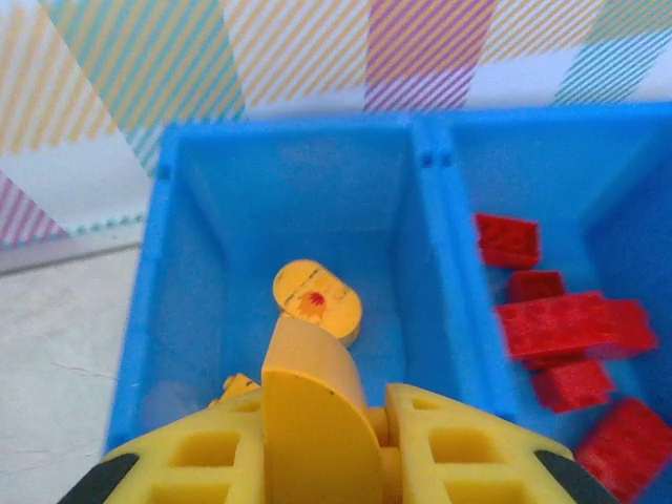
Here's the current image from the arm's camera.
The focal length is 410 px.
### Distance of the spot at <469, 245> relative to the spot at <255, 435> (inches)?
6.1

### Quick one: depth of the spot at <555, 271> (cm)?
28.3

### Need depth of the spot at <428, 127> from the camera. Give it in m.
0.231

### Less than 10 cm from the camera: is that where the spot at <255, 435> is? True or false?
true

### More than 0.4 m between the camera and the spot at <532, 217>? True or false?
false

